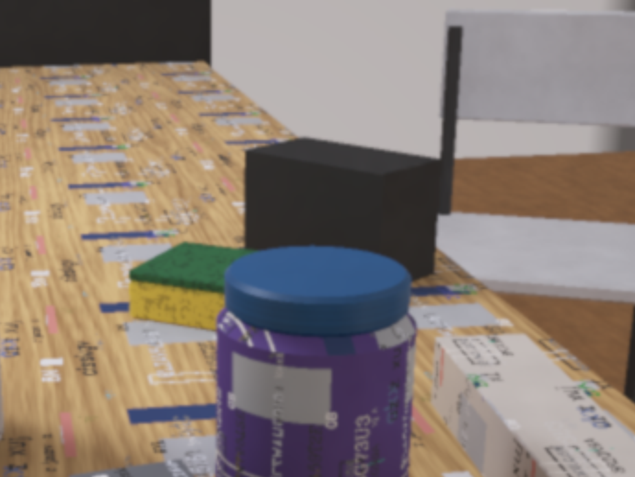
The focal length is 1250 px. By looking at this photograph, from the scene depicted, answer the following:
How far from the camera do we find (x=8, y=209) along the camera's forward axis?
968 millimetres

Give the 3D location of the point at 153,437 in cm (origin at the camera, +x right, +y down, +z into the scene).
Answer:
(-7.4, 9.1, 56.2)

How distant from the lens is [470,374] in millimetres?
556

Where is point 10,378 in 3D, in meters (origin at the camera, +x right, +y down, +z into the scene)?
(-0.157, 0.071, 0.625)

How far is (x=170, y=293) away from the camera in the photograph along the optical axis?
706mm

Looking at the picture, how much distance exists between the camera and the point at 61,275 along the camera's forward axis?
31.53 inches

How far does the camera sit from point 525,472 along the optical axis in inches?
19.12

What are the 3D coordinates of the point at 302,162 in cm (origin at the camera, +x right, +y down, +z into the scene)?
(-1.0, -4.7, 79.4)

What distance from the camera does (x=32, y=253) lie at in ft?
2.786

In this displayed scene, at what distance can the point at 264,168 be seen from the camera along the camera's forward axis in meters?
0.815

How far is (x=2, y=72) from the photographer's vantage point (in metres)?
1.712

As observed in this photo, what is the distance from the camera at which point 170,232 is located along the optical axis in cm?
90.8
